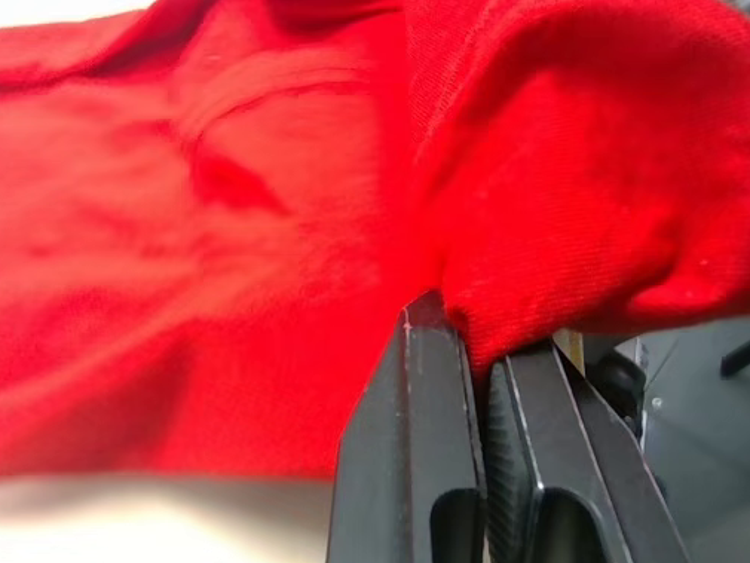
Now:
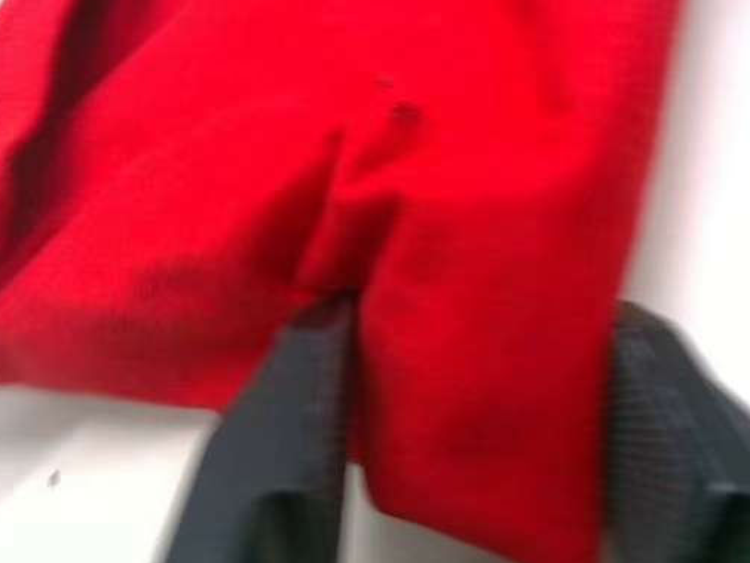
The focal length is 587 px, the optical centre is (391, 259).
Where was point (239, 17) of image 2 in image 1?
out of view
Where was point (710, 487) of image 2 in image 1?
on the gripper
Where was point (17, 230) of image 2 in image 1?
out of view
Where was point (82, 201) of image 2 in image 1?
out of view
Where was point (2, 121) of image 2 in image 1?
out of view
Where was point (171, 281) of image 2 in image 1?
out of view
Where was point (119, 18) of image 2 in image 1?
out of view
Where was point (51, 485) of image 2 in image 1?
out of view
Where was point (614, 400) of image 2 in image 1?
on the gripper
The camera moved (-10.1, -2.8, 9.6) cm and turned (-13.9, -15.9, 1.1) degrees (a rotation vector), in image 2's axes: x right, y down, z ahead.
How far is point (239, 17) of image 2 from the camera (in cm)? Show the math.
Match in image 1: out of view, so can't triangulate
Depth ≈ 12.0 cm
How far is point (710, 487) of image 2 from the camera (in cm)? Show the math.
Match in image 1: it moves with the camera, so can't triangulate
Depth ≈ 6.0 cm
